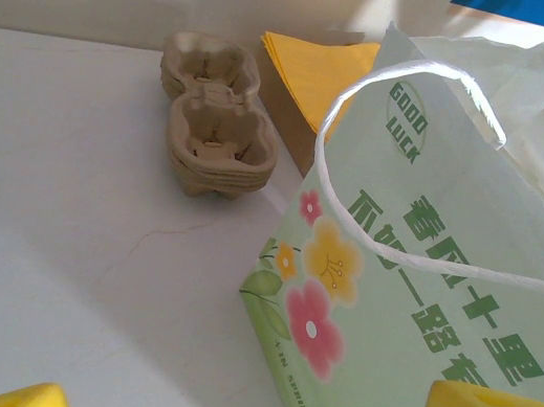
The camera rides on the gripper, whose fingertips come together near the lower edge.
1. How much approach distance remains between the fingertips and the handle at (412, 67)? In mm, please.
roughly 114 millimetres
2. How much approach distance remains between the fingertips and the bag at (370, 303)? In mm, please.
roughly 122 millimetres
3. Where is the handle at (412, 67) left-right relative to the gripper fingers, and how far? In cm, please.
right by 6.8 centimetres
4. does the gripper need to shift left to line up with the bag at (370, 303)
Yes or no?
no
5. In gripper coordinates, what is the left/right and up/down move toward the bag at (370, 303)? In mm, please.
right by 69 millimetres / down by 52 millimetres
